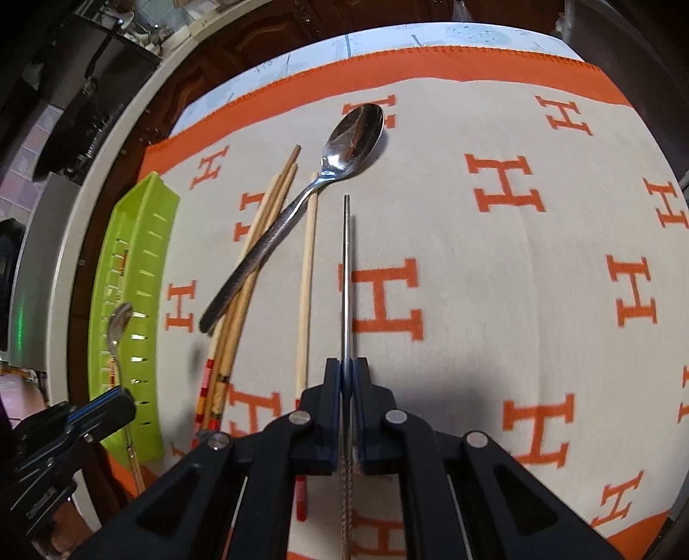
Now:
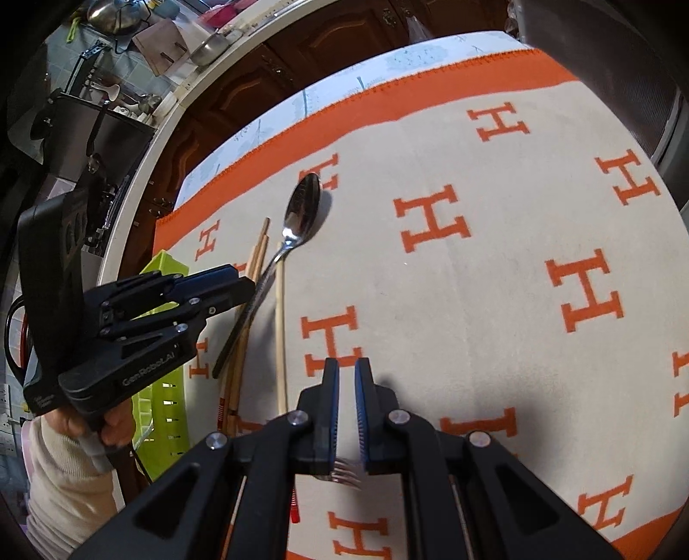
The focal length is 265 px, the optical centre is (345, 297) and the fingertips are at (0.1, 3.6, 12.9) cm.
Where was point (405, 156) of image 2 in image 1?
[474, 116]
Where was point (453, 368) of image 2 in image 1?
[521, 346]
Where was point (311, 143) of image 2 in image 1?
[360, 80]
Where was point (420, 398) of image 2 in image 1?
[486, 376]
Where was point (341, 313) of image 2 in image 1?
[396, 265]
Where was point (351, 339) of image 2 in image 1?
[409, 299]
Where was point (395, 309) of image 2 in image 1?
[465, 271]
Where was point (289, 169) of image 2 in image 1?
[329, 101]
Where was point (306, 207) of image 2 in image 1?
[360, 138]
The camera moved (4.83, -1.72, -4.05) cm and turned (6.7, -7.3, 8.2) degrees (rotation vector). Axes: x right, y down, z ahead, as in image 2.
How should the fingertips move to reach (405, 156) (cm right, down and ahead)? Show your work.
Same point in image 1: (474, 116)
Lens distortion: too large to triangulate
Depth: about 19.1 cm
Right of the camera: about 4.9 cm
Down from the camera: about -11.6 cm
From the fingertips = (right, down, depth) - fingertips = (4.9, -11.6, 19.1) - (0.1, 3.6, 12.9) = (4.8, -15.2, 6.2) cm
Is that point where the fingertips would close? no
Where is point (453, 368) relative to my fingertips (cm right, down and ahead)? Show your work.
Same point in image 1: (521, 346)
Lens distortion: too large to triangulate
Depth: about 13.9 cm
Right of the camera: about 6.2 cm
Down from the camera: about 4.1 cm
From the fingertips = (right, down, depth) - fingertips = (6.2, 4.1, 13.9) - (0.1, 3.6, 12.9) = (6.1, 0.5, 1.0) cm
Is that point where the fingertips would close? no
